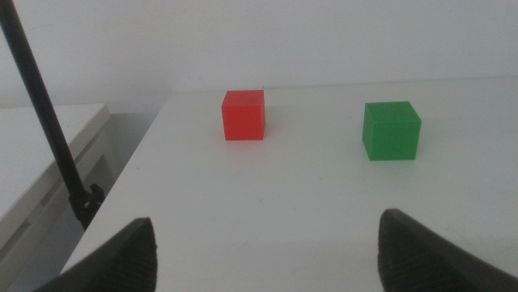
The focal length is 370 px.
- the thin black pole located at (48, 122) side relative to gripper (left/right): Left.
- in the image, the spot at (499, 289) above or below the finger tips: Below.
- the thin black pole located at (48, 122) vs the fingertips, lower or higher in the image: Higher.
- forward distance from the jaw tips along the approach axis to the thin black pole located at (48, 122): 0.319 meters.
